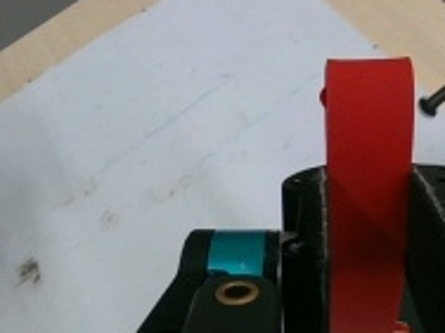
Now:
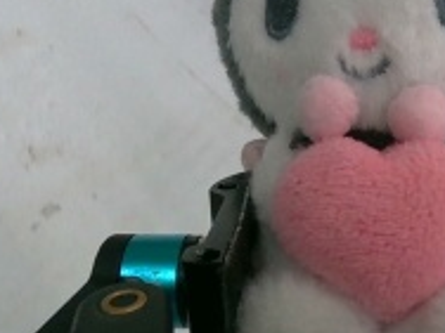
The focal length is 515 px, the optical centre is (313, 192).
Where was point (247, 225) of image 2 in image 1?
on the gripper
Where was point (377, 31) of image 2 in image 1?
out of view
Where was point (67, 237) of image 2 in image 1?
out of view
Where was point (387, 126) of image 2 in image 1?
out of view
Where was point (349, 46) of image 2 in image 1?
out of view
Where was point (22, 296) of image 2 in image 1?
out of view
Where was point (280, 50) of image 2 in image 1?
out of view
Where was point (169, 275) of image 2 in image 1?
on the gripper
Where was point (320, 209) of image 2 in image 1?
out of view
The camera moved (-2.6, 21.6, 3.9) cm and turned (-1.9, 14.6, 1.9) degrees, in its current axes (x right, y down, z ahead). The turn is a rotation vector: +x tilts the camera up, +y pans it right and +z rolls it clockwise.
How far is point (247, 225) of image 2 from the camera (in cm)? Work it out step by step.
Same point in image 1: it moves with the camera, so can't triangulate
Depth by eye ≈ 8.9 cm
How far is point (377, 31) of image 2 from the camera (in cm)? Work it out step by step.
Same point in image 1: out of view, so can't triangulate
Depth by eye ≈ 7.8 cm
